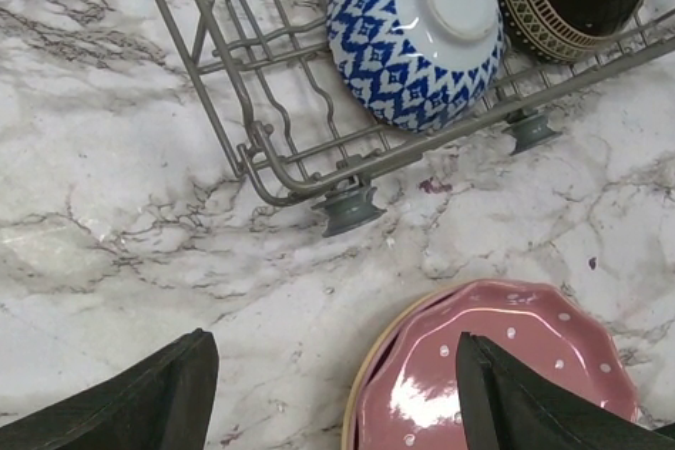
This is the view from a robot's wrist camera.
Operator: Is the gripper situated to the left of the blue-and-white patterned bowl at 415,17?
Robot: Yes.
Operator: If the gripper travels 20 inches the way it's pointing, do its fingertips pass the point level with the blue-and-white patterned bowl at 415,17?
Robot: Yes.
